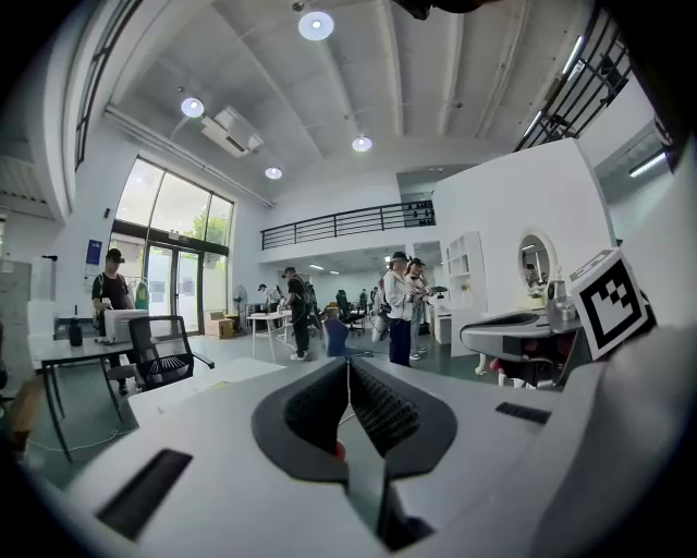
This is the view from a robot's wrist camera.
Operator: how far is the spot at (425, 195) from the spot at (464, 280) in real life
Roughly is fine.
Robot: Around 443 centimeters.
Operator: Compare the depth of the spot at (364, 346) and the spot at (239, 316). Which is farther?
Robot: The spot at (239, 316).
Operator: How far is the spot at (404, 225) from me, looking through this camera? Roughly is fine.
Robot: Around 517 centimeters.
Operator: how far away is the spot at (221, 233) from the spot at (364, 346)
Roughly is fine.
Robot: Around 601 centimeters.
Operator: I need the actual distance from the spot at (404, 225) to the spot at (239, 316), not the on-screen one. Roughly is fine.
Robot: Around 622 centimeters.
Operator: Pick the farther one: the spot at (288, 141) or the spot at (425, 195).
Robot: The spot at (425, 195).
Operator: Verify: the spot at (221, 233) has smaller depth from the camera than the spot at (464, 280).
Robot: No.
